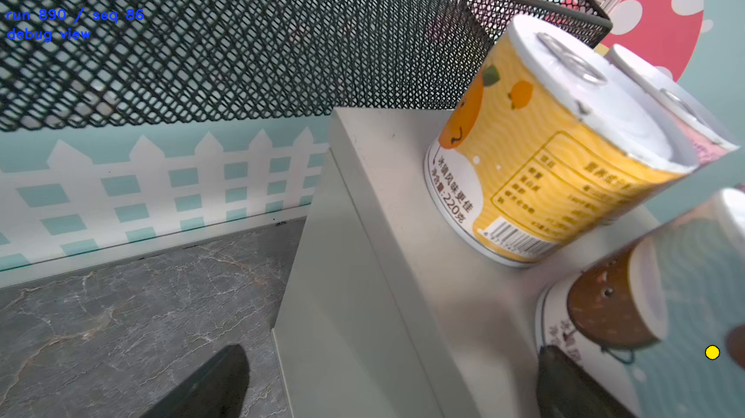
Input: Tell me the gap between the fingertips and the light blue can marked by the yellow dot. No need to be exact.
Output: 80 mm
